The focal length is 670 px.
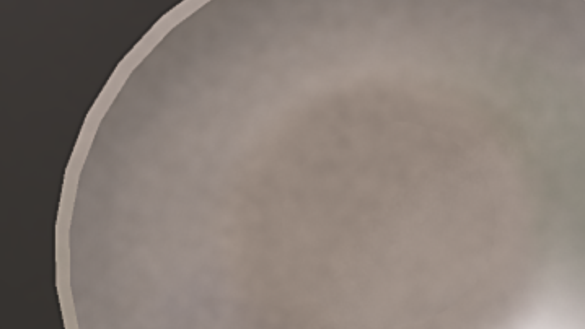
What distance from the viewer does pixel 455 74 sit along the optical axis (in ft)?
0.56

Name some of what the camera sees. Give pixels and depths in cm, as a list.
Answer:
- bowl (391,210): 18.6 cm

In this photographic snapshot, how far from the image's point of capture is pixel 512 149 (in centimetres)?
17.8

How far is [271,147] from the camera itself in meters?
0.18

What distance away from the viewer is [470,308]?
0.621 ft

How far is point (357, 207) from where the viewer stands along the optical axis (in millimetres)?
187

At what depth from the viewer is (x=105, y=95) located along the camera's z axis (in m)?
0.14

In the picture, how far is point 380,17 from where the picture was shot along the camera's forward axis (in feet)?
0.53

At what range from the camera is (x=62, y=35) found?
7.42 inches
